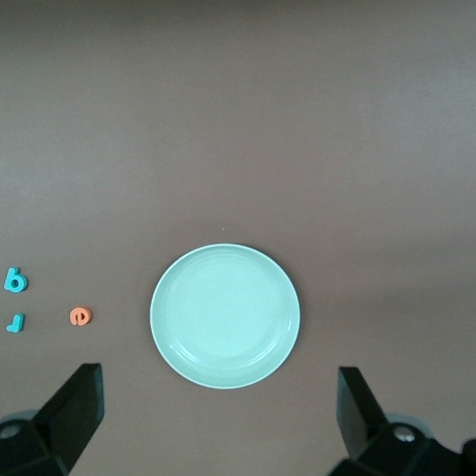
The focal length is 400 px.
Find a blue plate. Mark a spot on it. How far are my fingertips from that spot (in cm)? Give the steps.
Where the fingertips would meet: at (224, 375), depth ~ 16.4 cm
Blue plate: at (225, 310), depth ~ 55.0 cm
Forward = object depth - fingertip depth = 55.0 - 16.4 = 38.6 cm
Right of the fingertips ~ -2.3 cm
Down from the fingertips ~ 5.1 cm
Straight-line distance = sqrt(forward**2 + right**2 + down**2) = sqrt(38.6**2 + (-2.3)**2 + 5.1**2) = 39.0 cm
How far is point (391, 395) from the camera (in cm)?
56.8
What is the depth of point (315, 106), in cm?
52.7
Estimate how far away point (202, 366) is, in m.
0.554
